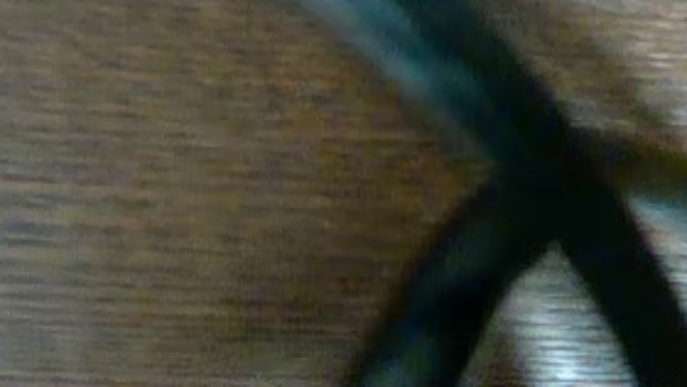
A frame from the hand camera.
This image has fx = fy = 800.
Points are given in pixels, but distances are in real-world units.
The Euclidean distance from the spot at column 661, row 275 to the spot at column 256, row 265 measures 45mm.
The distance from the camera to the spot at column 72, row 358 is 93mm.
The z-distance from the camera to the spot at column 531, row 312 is 91mm.
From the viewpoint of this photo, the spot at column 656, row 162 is 87mm away.
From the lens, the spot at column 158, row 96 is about 84mm away.
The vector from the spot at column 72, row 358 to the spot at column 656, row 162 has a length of 70mm.
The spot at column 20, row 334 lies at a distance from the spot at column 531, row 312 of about 59mm.
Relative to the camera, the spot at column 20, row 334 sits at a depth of 92mm.
